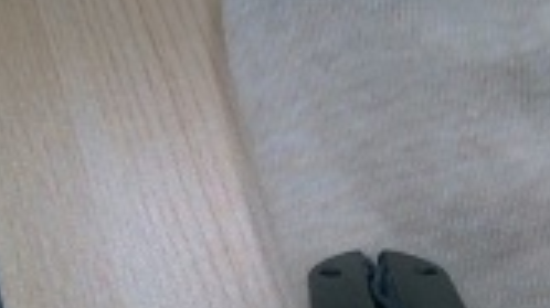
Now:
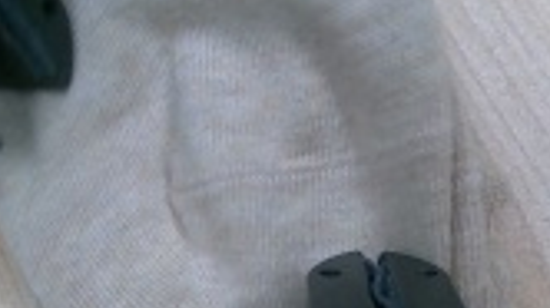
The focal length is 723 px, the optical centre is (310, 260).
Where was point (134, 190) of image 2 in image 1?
hidden
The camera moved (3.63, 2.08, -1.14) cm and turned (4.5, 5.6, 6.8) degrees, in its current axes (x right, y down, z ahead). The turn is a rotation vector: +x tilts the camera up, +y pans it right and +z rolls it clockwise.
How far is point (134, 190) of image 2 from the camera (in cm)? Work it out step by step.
Same point in image 1: hidden, so can't triangulate
Depth ~ 11.8 cm
